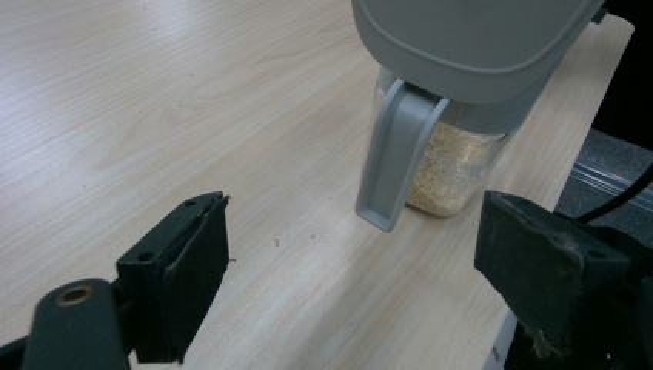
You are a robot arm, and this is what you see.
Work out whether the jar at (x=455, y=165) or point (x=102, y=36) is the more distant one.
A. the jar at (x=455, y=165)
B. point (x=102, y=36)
B
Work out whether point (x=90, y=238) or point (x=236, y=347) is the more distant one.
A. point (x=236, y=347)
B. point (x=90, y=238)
B
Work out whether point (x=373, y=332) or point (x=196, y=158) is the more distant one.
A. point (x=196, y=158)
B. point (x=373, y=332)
A
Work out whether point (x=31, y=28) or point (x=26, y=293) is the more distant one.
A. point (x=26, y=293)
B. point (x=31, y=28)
B
